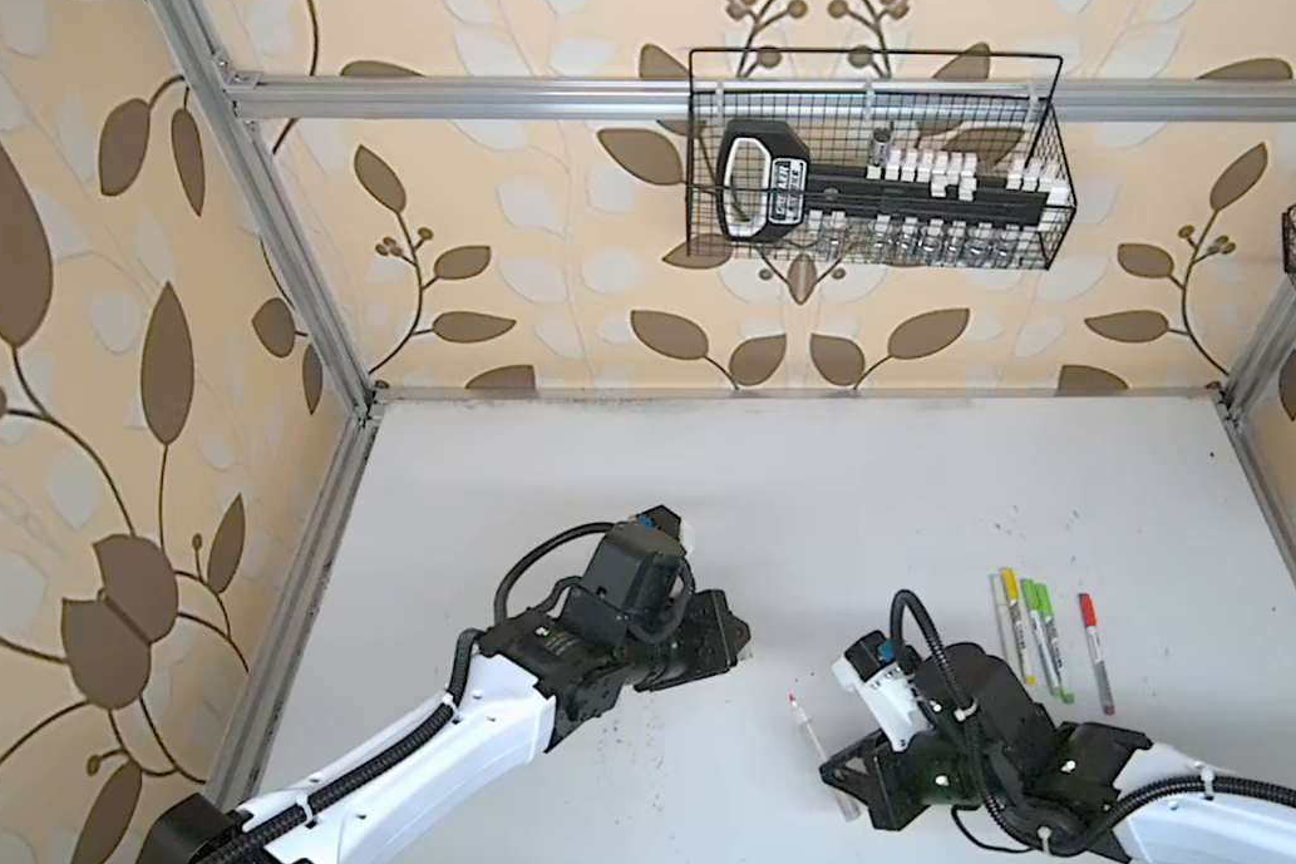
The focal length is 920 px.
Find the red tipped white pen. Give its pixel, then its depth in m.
(1095, 643), 0.983 m
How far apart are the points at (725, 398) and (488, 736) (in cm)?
79.9
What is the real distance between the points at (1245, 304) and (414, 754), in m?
1.109
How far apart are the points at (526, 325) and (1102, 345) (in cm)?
75.4
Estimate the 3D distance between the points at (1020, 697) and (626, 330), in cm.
74.0
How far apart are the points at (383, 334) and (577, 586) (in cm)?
73.4
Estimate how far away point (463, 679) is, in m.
0.551
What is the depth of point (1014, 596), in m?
1.028
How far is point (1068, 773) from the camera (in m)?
0.619
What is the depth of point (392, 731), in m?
0.516
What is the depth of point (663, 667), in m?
0.709
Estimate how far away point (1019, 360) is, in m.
1.235
